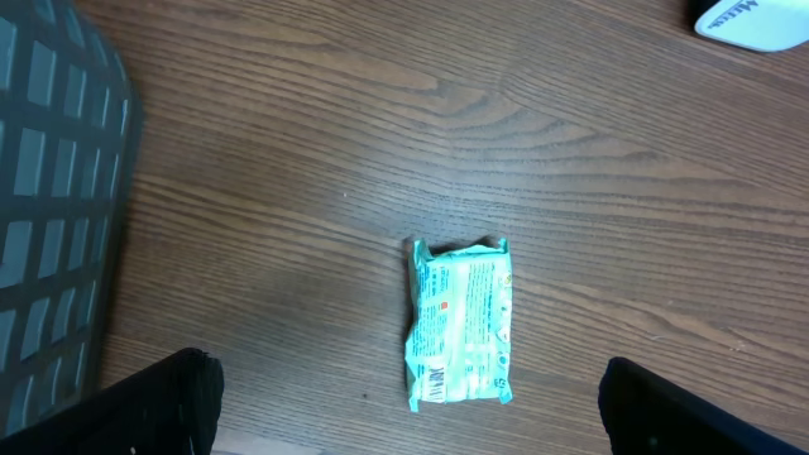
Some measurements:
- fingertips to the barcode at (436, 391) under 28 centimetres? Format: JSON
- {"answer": true}
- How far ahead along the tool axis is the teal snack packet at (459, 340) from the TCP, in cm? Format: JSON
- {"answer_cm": 15.2}
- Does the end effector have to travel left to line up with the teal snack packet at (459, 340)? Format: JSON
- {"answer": false}
